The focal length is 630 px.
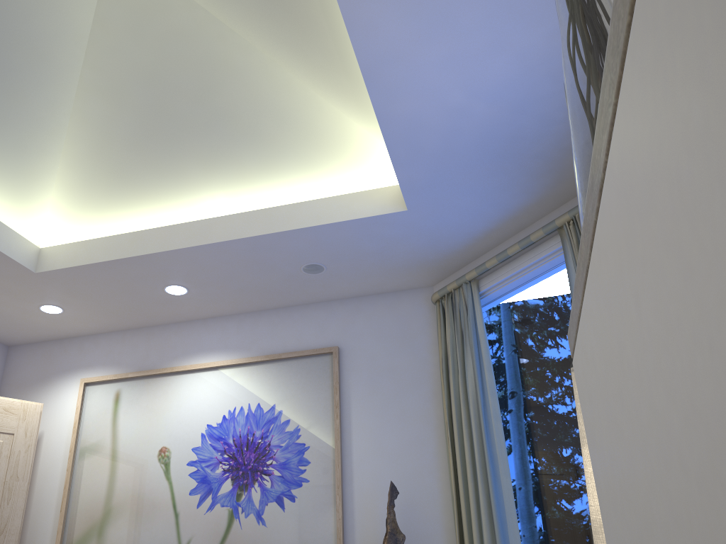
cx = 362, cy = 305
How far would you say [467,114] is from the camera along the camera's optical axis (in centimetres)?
232

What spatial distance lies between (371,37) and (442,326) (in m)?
1.74

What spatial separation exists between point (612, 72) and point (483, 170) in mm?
2434

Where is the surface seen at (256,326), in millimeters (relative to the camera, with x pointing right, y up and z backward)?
(-649, -129, -3816)

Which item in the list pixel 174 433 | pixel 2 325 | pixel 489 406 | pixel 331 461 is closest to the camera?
pixel 489 406

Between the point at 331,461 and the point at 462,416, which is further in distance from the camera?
the point at 331,461

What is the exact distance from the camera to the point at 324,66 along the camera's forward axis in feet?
8.70

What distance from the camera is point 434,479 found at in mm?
3205

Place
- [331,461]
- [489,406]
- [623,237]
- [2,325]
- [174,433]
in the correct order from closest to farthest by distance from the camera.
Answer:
[623,237], [489,406], [331,461], [174,433], [2,325]

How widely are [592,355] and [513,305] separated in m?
2.75

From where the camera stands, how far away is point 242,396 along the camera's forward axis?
3.64m

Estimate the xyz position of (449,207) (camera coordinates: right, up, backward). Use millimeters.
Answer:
(400, 451, -2893)

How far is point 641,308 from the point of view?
29 centimetres

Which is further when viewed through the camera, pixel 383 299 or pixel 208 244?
pixel 383 299

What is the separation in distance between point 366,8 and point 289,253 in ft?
5.02

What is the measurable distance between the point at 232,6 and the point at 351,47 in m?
0.56

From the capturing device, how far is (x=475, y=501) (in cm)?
290

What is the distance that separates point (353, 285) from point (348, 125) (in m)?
0.98

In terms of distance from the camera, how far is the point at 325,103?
290cm

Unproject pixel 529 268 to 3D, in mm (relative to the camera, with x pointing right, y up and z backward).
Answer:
(802, 181, -3027)

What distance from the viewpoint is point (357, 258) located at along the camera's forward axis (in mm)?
3302

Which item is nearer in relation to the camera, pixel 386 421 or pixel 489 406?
pixel 489 406

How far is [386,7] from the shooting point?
6.18 feet
